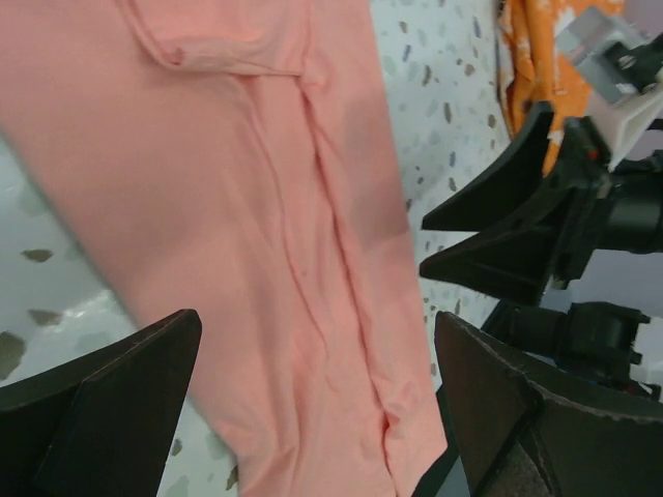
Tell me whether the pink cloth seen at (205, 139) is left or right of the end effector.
Left.
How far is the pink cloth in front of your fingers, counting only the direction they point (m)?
0.107 m.
